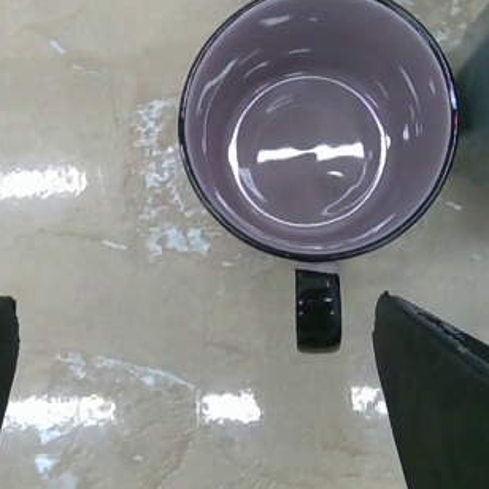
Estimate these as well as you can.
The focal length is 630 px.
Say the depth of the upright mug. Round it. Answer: Depth: 11 inches.
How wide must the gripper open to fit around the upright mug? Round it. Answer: Maybe 3 inches.
